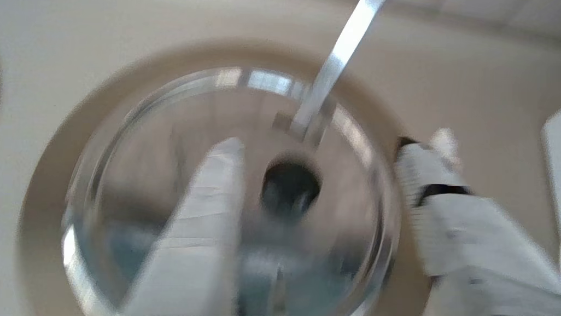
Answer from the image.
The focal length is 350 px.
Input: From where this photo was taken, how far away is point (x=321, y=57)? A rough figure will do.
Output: In camera coordinates, point (x=321, y=57) has a depth of 37 centimeters.
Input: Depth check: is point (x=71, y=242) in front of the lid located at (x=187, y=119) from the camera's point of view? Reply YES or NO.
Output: YES.
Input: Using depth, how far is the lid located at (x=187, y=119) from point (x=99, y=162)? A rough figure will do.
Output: The estimated distance from point (x=99, y=162) to the lid located at (x=187, y=119) is 8 centimeters.
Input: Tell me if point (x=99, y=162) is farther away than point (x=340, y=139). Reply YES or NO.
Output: NO.
